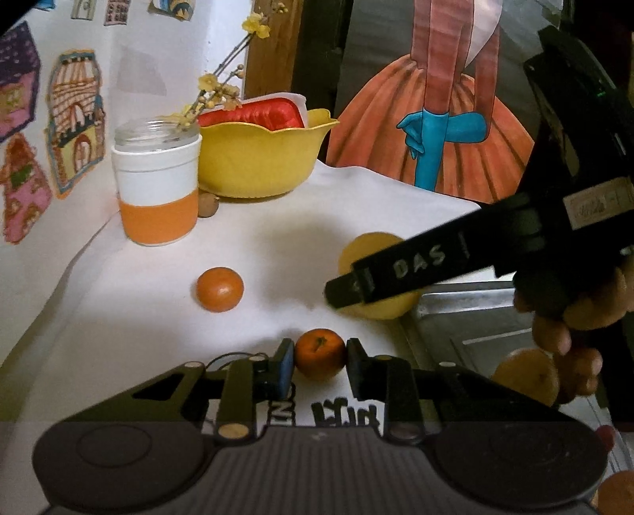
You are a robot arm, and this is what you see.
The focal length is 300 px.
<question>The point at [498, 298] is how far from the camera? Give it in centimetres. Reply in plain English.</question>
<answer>Estimated at 23.8 cm.</answer>
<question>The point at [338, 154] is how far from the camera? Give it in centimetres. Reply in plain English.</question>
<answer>Estimated at 68.1 cm.</answer>
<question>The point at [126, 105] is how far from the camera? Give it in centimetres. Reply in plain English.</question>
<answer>Estimated at 19.3 cm.</answer>
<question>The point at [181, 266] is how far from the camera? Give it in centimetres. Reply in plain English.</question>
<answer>Estimated at 22.3 cm.</answer>
